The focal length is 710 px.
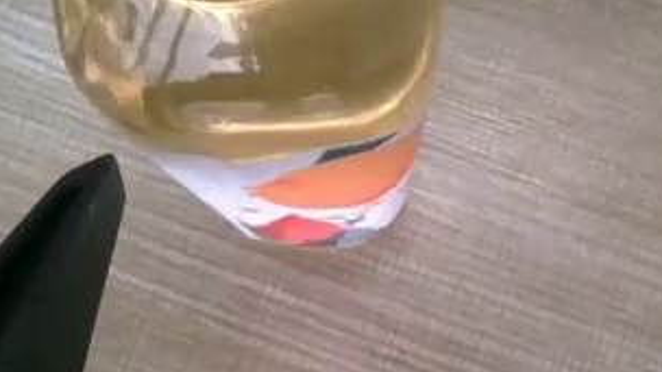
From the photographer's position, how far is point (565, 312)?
22.7cm

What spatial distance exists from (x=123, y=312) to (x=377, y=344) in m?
0.086

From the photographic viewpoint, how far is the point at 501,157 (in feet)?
0.786

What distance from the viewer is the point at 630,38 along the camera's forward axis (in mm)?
249

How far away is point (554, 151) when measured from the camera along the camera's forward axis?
0.239 m

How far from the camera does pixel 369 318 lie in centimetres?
23.0

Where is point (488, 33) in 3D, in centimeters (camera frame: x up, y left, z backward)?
(5.4, -5.6, -25.3)

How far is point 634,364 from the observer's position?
0.729ft

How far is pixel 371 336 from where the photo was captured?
22.9 cm

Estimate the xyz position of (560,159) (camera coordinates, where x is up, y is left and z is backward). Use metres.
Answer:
(0.009, -0.077, -0.238)

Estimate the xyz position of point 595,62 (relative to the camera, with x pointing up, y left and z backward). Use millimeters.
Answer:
(43, -92, -248)

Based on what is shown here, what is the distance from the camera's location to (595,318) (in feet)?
0.742

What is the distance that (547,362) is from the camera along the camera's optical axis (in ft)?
0.735
